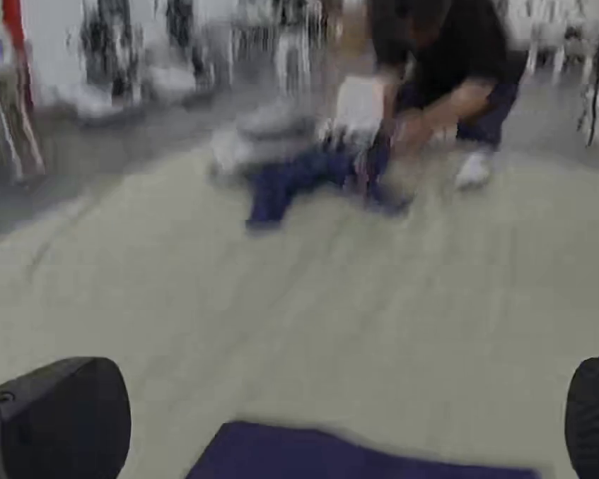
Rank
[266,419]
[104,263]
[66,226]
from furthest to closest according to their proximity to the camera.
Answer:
[66,226] > [104,263] > [266,419]

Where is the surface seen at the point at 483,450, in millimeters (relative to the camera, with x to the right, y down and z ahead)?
(172, 217, 340)

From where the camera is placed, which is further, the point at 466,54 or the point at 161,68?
the point at 161,68

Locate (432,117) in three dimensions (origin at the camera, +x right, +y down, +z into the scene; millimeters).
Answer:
(363, -331, 1024)

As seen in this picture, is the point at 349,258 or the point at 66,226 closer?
the point at 349,258

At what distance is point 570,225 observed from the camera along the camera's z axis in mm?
648

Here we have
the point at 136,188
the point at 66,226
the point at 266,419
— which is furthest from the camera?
the point at 136,188

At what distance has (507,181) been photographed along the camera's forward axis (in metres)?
0.828

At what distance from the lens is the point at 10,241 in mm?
762

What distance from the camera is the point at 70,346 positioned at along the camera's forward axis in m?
0.509

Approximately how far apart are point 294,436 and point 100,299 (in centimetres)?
39.0

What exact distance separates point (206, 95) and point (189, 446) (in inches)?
169.17

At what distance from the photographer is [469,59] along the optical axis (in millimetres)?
994

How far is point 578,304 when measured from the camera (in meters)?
0.477

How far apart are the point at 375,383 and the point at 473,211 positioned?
442 mm

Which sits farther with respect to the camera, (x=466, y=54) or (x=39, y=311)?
(x=466, y=54)

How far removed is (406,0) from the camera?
0.837m

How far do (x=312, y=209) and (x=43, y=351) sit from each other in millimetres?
538

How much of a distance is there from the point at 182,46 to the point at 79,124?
1.349 metres

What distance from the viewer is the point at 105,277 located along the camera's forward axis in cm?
64.5

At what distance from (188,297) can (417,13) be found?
83.1cm

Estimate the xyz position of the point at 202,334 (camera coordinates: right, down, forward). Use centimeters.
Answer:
(-13.0, 12.9, 52.6)

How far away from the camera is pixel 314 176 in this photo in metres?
0.830
